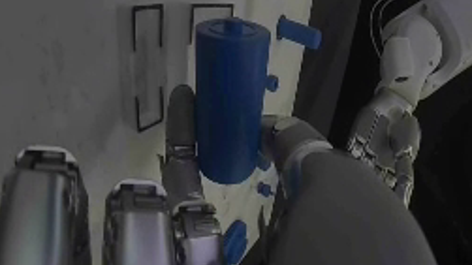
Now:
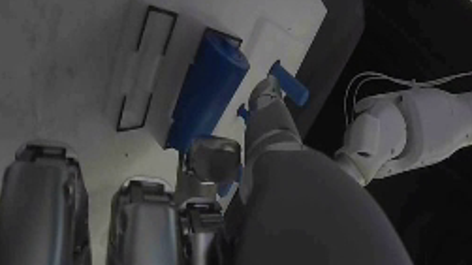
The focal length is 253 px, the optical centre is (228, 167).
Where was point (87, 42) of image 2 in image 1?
[91, 62]
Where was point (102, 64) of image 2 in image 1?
[110, 77]
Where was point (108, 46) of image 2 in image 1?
[110, 59]
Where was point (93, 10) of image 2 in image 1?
[88, 33]
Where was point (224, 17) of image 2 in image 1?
out of view
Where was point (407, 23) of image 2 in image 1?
out of view
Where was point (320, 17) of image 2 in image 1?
out of view
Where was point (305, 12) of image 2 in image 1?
out of view
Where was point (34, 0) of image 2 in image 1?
[36, 45]
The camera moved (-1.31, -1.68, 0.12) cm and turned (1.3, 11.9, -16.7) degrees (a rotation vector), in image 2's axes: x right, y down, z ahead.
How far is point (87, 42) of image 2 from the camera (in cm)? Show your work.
Same point in image 1: (91, 62)
Lens distortion: too large to triangulate
Estimated depth ≈ 9.7 cm
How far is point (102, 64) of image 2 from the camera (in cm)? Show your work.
Same point in image 1: (110, 77)
Lens distortion: too large to triangulate
Estimated depth ≈ 11.0 cm
